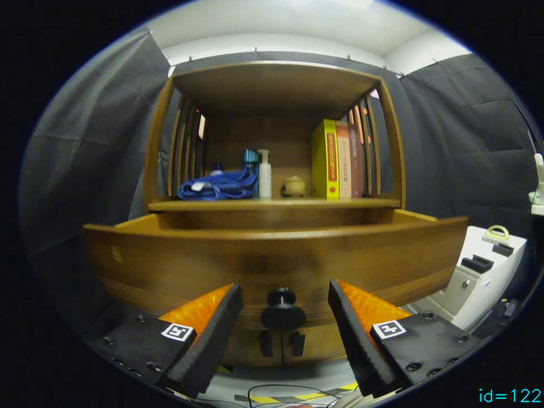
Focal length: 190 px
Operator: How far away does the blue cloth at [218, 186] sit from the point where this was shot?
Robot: 43.5 cm
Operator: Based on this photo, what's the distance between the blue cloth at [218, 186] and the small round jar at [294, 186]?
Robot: 28.2 cm
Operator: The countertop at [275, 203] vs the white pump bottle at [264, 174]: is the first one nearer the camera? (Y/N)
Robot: Y
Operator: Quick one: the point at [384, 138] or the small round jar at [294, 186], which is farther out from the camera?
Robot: the point at [384, 138]
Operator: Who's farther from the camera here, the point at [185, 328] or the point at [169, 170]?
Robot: the point at [169, 170]
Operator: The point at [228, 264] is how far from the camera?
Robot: 15.1 cm
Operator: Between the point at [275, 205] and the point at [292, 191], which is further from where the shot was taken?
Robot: the point at [292, 191]
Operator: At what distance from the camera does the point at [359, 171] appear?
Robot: 52.8 cm
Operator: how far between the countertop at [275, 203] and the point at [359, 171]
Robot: 34.1 cm
